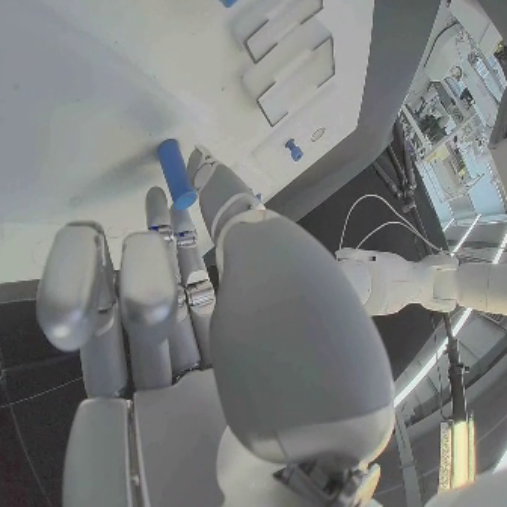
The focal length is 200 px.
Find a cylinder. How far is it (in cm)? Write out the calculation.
Position in the image: (184, 193)
Edge pixels: (166, 140), (187, 206)
Apparent span = sqrt((187 - 166)**2 + (206 - 140)**2) = 69 px
Real span ~ 4.2 cm
Distance = focal length * real span / apparent span = 200 * 4.2 / 69 = 12.2 cm
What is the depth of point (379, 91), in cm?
22.8
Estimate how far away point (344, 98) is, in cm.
20.5
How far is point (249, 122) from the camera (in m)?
0.17
